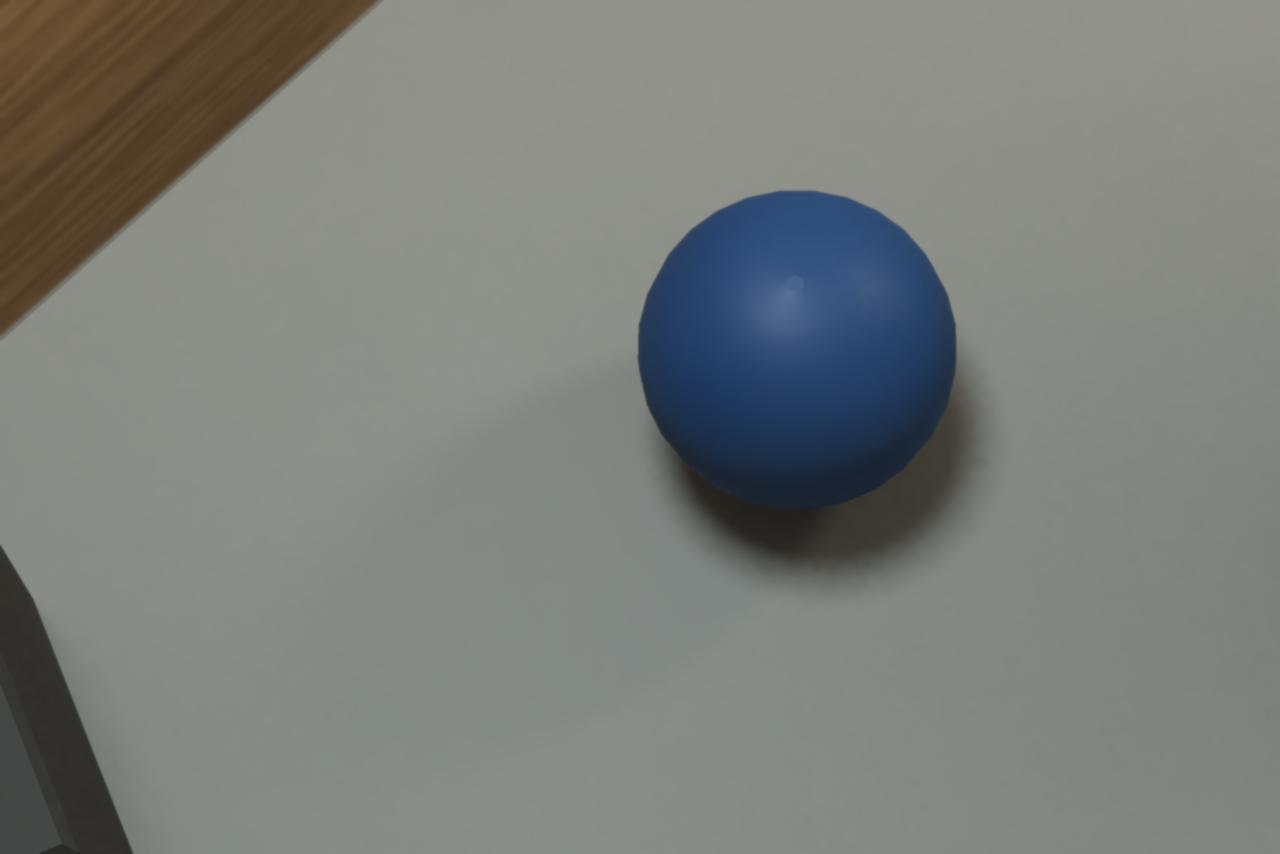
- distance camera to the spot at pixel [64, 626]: 79.5 cm
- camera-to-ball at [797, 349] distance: 74.1 cm
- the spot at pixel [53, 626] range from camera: 79.5 cm
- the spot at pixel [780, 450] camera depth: 74.9 cm
